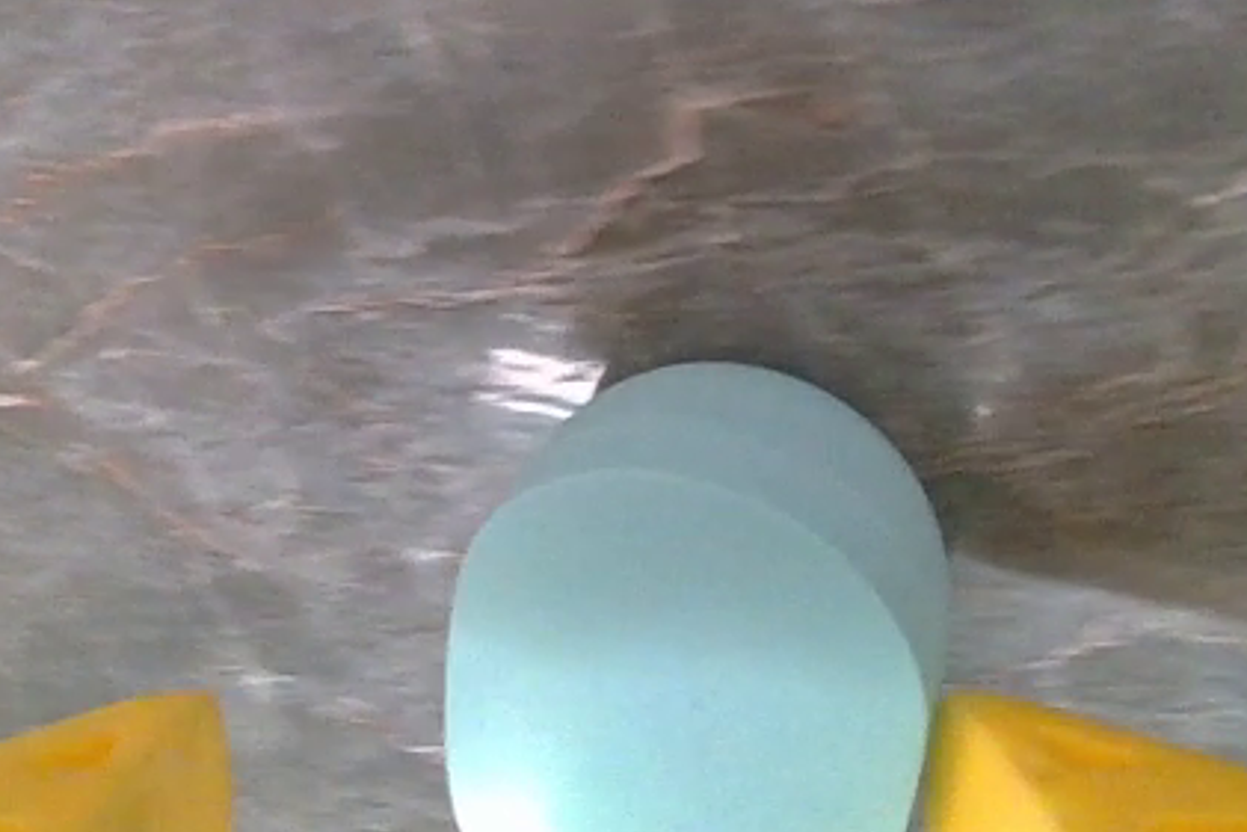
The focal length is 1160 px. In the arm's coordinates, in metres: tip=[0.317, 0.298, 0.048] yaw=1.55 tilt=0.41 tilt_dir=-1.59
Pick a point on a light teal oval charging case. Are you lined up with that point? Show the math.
Light teal oval charging case: pixel (703, 602)
Spot straight below the gripper: (579, 748)
Gap right in the picture ~ 0.009 m
Gap up in the picture ~ 0.016 m
Picture right, in the arm's axes = (cos(yaw), sin(yaw)) = (cos(1.55), sin(1.55)) = (0.021, 1.000)
Picture up, in the arm's axes = (-sin(yaw), cos(yaw)) = (-1.000, 0.021)
Move = gap right * picture right + gap up * picture up = 0.009 * (0.021, 1.000) + 0.016 * (-1.000, 0.021) = (-0.016, 0.009) m
Target = tip + move = (0.317, 0.298) + (-0.016, 0.009) = (0.301, 0.307) m
Distance to move = sqrt((-0.016)**2 + 0.009**2) = 0.018 m
Lined up (within 0.02 m)? 0.018 < 0.02, so yes
